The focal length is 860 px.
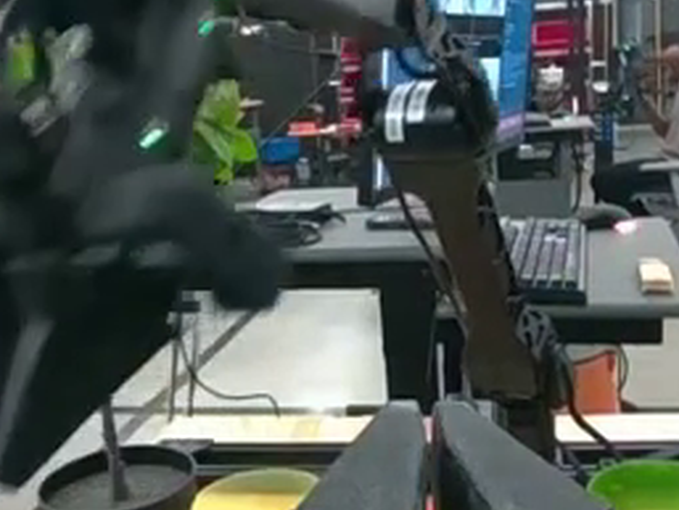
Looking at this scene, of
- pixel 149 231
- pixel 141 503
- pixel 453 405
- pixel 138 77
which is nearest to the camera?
pixel 453 405

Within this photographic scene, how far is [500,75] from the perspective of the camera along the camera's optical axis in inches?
54.75

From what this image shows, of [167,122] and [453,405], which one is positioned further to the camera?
[167,122]

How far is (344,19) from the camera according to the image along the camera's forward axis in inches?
18.07

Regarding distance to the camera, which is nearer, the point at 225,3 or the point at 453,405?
the point at 453,405

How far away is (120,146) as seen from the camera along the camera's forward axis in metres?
0.312

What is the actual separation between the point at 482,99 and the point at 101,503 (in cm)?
40.4

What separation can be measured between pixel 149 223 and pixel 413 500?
0.681ft

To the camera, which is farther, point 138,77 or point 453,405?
point 138,77

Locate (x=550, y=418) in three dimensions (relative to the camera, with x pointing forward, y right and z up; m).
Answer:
(0.769, 0.192, -0.149)

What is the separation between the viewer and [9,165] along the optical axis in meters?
0.283

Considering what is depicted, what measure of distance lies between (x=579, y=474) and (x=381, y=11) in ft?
1.603

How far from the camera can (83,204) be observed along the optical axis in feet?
0.972

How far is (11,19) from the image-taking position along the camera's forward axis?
11.72 inches

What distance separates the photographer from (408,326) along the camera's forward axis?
3.932ft

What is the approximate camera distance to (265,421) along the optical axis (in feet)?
3.207

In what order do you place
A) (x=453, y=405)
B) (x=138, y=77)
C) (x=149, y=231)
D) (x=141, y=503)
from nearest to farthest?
(x=453, y=405) → (x=149, y=231) → (x=138, y=77) → (x=141, y=503)

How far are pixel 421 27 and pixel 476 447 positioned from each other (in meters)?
0.464

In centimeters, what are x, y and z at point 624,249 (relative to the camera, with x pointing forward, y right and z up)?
(139.6, 46.7, 0.8)

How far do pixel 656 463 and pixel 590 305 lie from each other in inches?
17.05

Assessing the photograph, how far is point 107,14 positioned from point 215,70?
0.051m

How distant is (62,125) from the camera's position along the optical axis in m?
0.296

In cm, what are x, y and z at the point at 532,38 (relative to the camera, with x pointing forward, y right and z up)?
(151.6, 34.0, 38.0)
